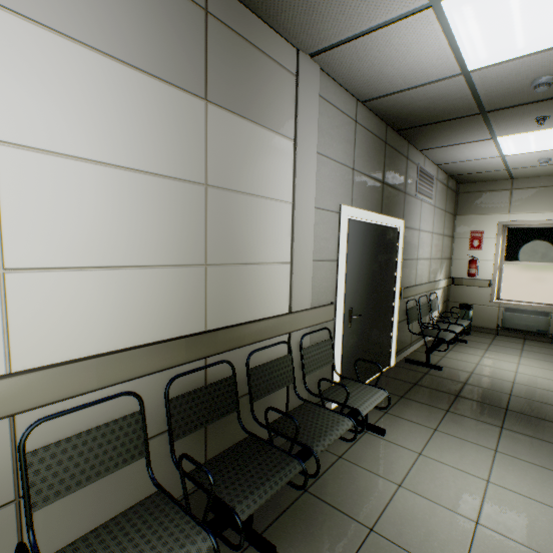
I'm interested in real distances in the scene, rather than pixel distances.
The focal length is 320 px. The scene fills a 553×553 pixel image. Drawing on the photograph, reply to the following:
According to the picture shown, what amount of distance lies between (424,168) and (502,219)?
9.45 ft

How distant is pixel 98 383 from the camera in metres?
1.58

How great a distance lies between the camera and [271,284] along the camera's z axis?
258 centimetres

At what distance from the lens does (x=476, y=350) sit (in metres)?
5.71

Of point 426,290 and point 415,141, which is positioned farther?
point 426,290

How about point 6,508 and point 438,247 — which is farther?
point 438,247

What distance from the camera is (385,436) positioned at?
2955 mm

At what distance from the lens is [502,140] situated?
4396mm

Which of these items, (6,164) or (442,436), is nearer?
(6,164)

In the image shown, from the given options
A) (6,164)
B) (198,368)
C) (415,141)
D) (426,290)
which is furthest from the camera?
(426,290)

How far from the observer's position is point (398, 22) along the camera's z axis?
2.23 meters

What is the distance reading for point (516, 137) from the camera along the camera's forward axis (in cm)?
427

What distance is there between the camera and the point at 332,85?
3029 mm

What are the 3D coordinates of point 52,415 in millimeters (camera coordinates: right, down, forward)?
(-995, 620, 1434)

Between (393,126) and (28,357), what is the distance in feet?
14.1

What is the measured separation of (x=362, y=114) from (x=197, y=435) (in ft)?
11.4

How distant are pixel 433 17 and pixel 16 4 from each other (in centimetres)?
233

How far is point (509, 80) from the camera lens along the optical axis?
2896 millimetres

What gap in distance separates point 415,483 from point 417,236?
3917mm

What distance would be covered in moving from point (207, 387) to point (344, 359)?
1.98 meters

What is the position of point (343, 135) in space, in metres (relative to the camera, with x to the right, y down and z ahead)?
(0.67, -1.41, 3.25)

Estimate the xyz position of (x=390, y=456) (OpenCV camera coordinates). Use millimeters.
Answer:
(970, 1533, 2660)

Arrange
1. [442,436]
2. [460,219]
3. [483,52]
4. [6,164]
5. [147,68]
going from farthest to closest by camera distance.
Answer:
[460,219]
[442,436]
[483,52]
[147,68]
[6,164]
